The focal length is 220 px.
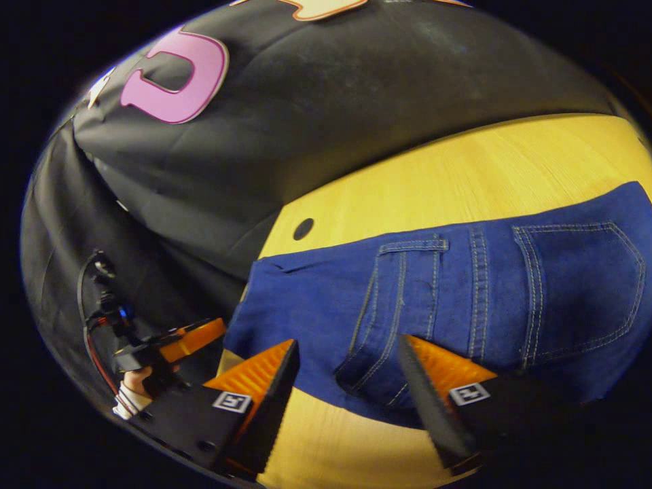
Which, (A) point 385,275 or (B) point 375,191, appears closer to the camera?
(A) point 385,275

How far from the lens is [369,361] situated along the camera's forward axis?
0.152m

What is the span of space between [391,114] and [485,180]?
0.618ft

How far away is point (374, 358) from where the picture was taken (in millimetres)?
151

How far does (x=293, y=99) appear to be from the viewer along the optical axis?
275mm

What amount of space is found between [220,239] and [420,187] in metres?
0.562

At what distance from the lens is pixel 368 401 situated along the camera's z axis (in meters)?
0.126

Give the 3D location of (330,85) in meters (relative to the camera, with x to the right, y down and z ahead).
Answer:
(-0.002, -0.274, 0.247)

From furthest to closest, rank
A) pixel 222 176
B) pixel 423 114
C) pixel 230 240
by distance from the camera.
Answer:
pixel 230 240 → pixel 222 176 → pixel 423 114

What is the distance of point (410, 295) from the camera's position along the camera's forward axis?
0.525 ft

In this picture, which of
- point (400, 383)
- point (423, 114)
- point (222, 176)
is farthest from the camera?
point (222, 176)

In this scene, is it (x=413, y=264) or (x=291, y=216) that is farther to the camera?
(x=291, y=216)

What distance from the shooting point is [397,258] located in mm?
188

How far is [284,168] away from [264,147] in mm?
67

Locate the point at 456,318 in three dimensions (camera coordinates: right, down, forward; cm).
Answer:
(8.9, 5.8, 12.2)

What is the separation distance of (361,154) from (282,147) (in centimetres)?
15.0

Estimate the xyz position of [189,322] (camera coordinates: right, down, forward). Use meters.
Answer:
(-0.471, 0.291, 0.589)

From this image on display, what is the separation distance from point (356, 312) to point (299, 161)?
334mm

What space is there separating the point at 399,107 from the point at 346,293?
0.320 meters

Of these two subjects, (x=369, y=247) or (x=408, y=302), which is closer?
(x=408, y=302)

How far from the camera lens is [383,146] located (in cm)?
34.4

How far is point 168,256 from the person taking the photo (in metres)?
0.612

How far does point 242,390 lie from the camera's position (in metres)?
0.071
